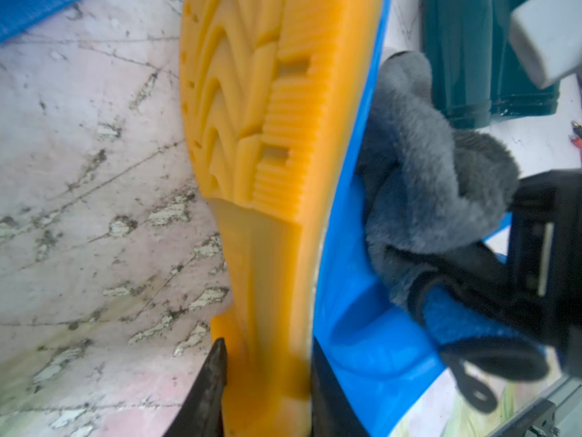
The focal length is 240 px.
Q1. Depth of pixel (127, 29) from the viewer? (in centimeters) Number only.
A1. 9.4

Q2. Which one's nearer, pixel (325, 348) or pixel (45, 49)?
A2. pixel (45, 49)

Q3. Tell me the distance between pixel (151, 220) and pixel (325, 348). (in centimeters) Number only.
A3. 12.2

Q4. What distance is there between pixel (45, 49) and pixel (524, 417)? (in centimeters) Number only.
A4. 55.1

